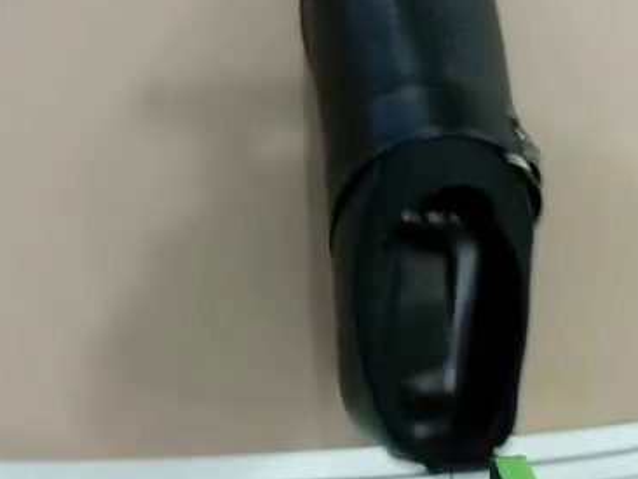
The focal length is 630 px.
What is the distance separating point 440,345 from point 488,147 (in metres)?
0.07

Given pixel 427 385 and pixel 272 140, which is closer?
pixel 427 385

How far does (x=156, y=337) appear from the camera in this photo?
11.13 inches

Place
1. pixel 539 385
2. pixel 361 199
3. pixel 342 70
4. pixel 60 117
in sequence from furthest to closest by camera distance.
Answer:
pixel 539 385
pixel 60 117
pixel 342 70
pixel 361 199

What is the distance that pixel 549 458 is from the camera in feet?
1.62

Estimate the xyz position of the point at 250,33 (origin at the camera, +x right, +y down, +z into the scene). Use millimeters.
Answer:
(-30, -91, 270)

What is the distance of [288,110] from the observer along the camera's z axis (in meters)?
0.28

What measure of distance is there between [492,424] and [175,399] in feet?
0.49

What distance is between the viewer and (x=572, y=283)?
0.31m

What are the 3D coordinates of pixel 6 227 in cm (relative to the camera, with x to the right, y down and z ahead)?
(-14.1, -0.8, 26.3)

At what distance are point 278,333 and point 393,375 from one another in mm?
88

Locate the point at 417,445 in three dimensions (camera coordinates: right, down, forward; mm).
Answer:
(36, 73, 218)

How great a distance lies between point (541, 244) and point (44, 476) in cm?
38.3

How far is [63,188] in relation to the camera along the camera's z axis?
0.873ft

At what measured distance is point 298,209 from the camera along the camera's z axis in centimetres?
28.5

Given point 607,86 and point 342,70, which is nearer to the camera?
point 342,70

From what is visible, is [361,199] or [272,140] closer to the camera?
[361,199]

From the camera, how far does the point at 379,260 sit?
20.2 cm

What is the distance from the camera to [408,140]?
19.7 centimetres

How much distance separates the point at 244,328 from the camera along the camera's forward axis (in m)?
0.29

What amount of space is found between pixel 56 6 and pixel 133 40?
40 millimetres

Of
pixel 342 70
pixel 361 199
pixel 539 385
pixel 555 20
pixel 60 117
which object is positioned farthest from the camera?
pixel 539 385

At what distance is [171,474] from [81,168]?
0.27m
